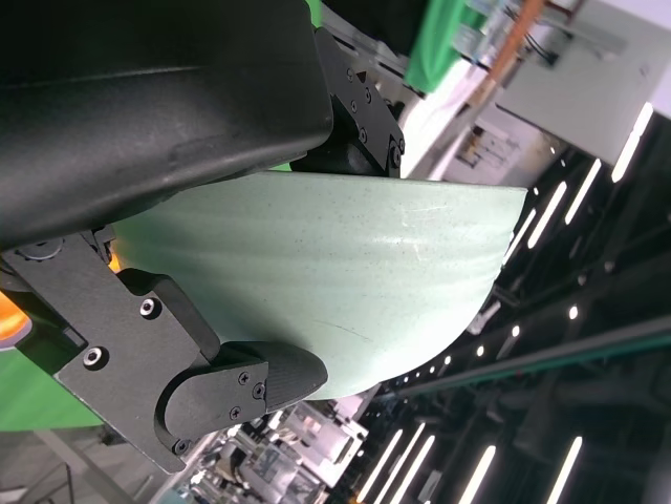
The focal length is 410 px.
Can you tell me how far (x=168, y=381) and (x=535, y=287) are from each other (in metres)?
6.725

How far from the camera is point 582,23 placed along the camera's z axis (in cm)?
119.7

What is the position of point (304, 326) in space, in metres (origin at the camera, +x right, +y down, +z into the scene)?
(-0.013, 0.024, 0.135)

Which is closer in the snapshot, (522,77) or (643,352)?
(522,77)

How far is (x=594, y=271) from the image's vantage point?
5014 millimetres

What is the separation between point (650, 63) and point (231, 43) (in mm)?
1482

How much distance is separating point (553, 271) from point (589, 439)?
275.2 cm

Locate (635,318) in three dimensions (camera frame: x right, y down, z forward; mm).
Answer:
(2923, 655, 4034)

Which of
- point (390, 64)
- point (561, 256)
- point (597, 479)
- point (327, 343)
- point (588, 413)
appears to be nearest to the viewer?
point (327, 343)

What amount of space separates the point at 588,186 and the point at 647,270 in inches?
62.85

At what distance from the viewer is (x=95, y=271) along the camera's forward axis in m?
0.072

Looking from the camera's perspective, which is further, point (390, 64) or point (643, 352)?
point (643, 352)

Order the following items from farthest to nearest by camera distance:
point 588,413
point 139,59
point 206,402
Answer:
1. point 588,413
2. point 206,402
3. point 139,59

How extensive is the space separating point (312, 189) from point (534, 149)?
6829 millimetres

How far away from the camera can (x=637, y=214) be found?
4.844 meters

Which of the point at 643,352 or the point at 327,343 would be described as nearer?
the point at 327,343

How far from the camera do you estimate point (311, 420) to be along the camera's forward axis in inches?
121.75

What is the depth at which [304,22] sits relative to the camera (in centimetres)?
8.9

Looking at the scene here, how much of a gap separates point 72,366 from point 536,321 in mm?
6221

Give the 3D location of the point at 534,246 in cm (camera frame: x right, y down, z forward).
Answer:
(275.0, -9.7, 586.3)

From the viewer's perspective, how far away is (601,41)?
1.168 m

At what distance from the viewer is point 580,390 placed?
4.231m

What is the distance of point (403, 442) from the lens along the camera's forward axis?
6.346 m
